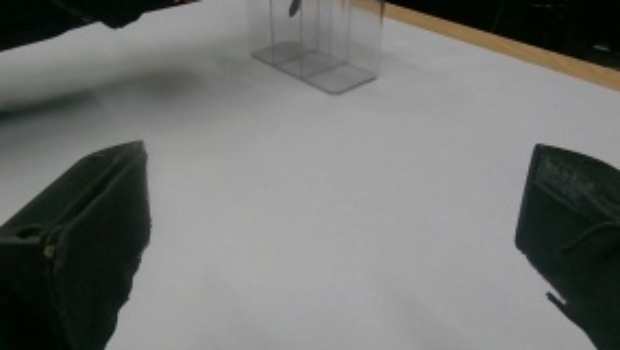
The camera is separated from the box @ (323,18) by 37.5 centimeters.
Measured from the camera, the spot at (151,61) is 46.4 centimeters away.
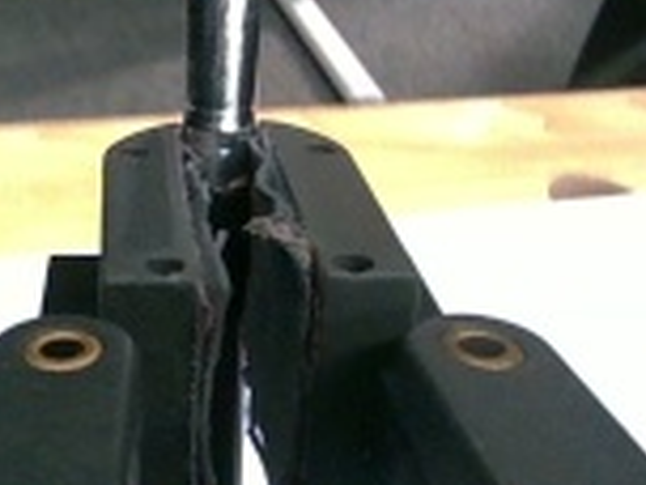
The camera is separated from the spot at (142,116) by 145.7 centimeters.
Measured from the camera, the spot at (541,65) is 190.1 centimeters away.
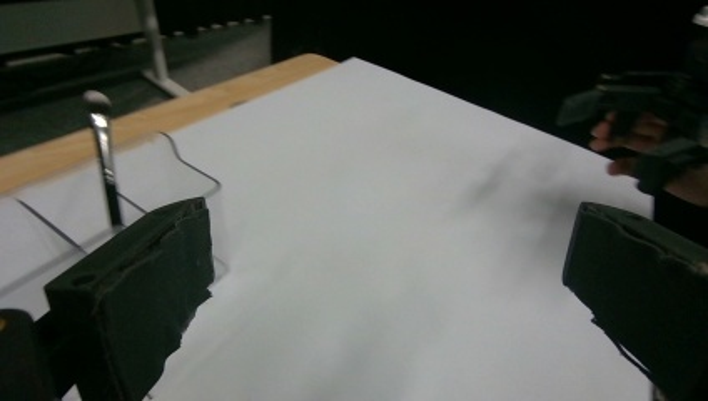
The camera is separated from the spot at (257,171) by 38.4 centimeters.
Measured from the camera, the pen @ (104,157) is 20.4 centimeters away.
